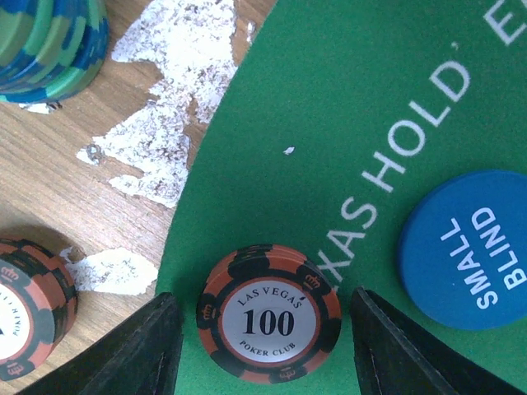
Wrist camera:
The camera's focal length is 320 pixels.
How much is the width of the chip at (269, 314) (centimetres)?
Best guess: 4.1 cm.
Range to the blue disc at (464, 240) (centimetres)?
Its depth is about 9.0 cm.
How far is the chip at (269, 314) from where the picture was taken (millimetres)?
Roughly 86 mm from the viewpoint.
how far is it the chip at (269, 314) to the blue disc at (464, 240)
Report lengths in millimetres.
Around 58 mm.
